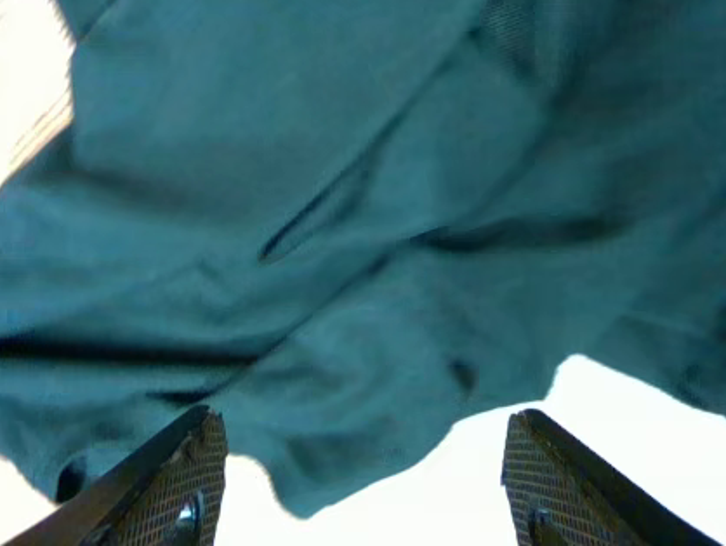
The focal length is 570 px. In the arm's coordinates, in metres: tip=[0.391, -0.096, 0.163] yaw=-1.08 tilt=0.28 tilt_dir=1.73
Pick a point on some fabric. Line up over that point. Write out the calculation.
Fabric: pixel (462, 152)
Where the gripper would land: (448, 227)
Offset right in the image: about 0.004 m
Offset up in the image: about 0.029 m
Image right, in the arm's axes = (cos(yaw), sin(yaw)) = (cos(-1.08), sin(-1.08)) = (0.471, -0.882)
Image up, in the arm's axes = (-sin(yaw), cos(yaw)) = (0.882, 0.471)
Move = offset right * image right + offset up * image up = 0.004 * (0.471, -0.882) + 0.029 * (0.882, 0.471) = (0.027, 0.010) m
Target = tip + move = (0.391, -0.096) + (0.027, 0.010) = (0.418, -0.086) m
Distance to move = sqrt(0.027^2 + 0.010^2) = 0.029 m
Lined up to begin with (within 0.02 m)? 0.029 >= 0.02, so no
